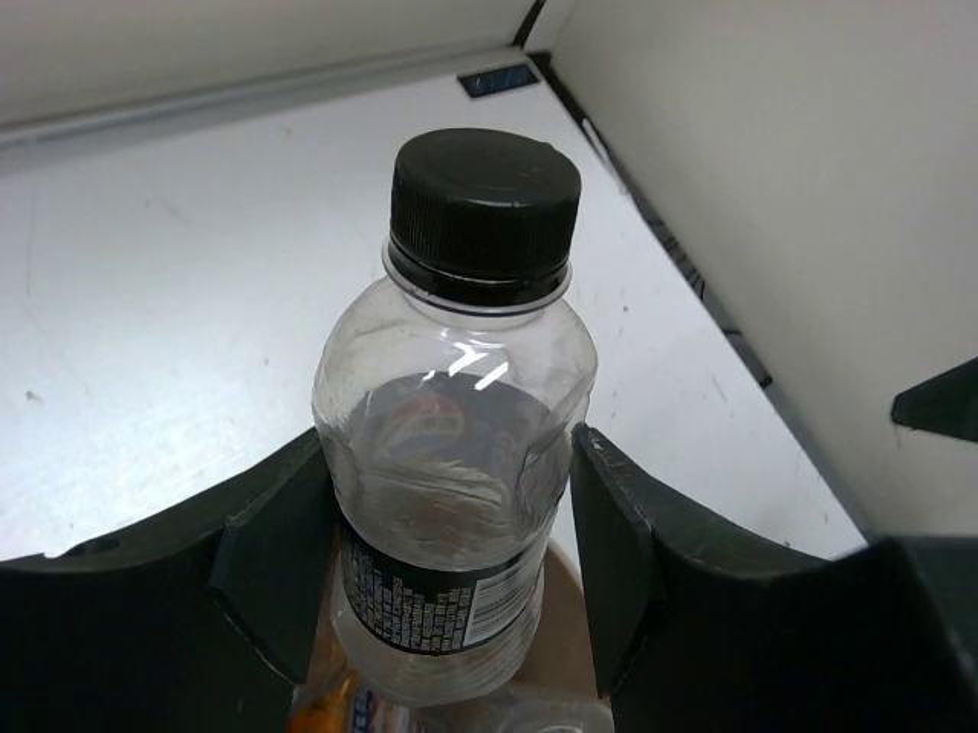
I need the distance between the fingertips and the bottle at (456,370). Round it. Tell me briefly.
Answer: 0.05 meters, roughly.
